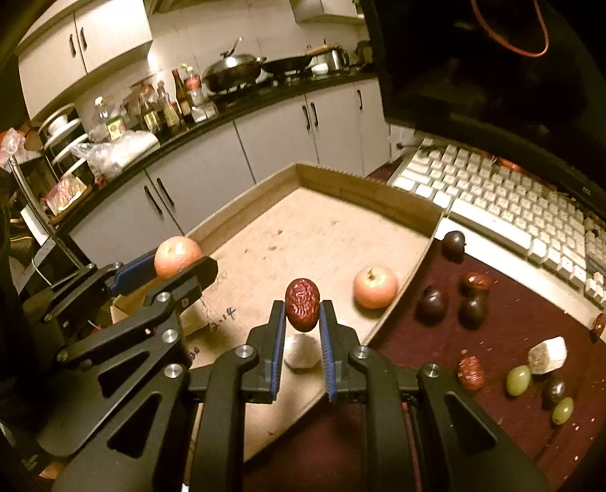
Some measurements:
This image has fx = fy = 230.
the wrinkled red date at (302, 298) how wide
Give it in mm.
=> 17 millimeters
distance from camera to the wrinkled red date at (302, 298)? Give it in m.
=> 0.117 meters
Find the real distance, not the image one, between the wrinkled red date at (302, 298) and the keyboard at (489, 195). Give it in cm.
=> 24.5 centimeters
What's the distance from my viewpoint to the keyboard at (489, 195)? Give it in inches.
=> 7.7 inches
